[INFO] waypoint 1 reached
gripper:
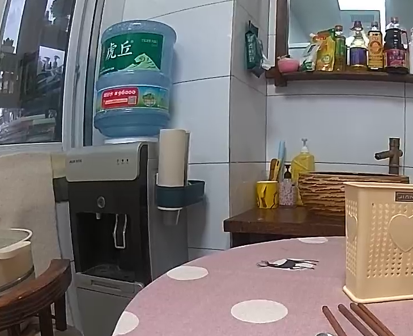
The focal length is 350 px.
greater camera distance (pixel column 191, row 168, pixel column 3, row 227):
Pixel column 191, row 168
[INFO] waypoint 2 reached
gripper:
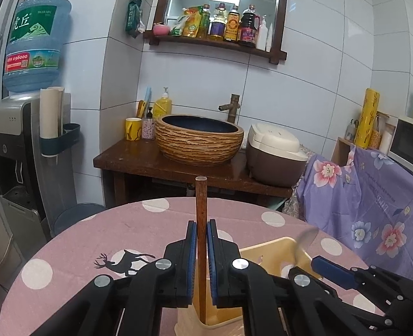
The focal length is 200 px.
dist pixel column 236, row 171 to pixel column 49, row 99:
73 centimetres
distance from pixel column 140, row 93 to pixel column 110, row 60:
38 centimetres
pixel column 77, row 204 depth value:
79 centimetres
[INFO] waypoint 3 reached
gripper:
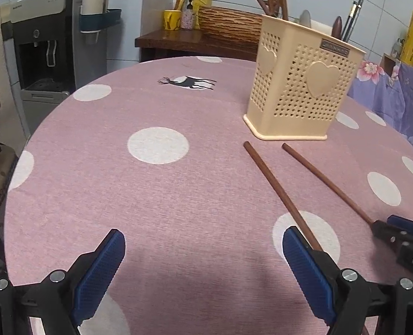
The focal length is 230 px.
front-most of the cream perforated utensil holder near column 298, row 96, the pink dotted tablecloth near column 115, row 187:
The pink dotted tablecloth
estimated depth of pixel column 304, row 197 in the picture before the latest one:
68 centimetres
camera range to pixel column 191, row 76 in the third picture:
43 centimetres
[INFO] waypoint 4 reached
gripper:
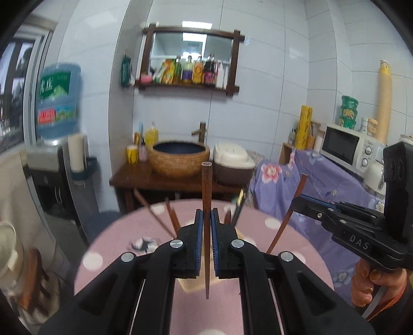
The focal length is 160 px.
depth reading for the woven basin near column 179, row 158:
80 centimetres
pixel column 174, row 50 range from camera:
91 centimetres
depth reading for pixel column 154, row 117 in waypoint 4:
110 centimetres
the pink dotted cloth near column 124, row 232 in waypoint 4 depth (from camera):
46 centimetres
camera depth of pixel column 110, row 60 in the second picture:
65 centimetres
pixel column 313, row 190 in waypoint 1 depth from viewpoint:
105 centimetres
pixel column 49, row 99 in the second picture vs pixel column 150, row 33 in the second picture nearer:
Pixel column 49, row 99 in the second picture
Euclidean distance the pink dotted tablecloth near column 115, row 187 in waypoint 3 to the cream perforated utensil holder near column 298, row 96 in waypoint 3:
23 centimetres
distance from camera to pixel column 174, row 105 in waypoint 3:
33 centimetres
